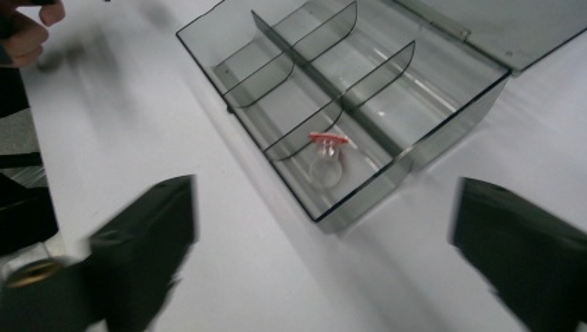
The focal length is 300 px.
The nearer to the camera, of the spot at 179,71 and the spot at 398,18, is the spot at 398,18.
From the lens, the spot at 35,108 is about 307 millimeters away.
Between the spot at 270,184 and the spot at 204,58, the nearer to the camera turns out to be the spot at 270,184.
